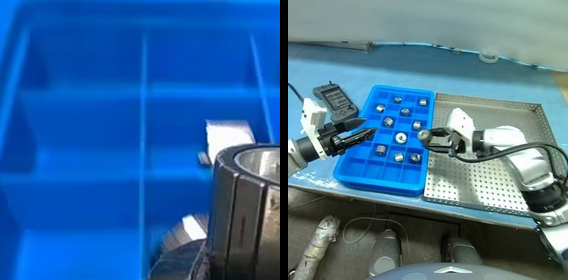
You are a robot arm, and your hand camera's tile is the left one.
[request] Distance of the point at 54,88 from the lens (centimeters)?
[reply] 26.8 centimeters
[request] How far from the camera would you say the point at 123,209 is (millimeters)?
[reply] 208 millimeters
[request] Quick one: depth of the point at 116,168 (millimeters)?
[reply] 235 millimeters
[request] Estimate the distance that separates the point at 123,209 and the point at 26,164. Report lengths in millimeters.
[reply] 46 millimeters
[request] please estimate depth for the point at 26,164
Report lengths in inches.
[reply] 8.9 inches
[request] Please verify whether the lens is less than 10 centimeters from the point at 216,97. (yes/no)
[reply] no
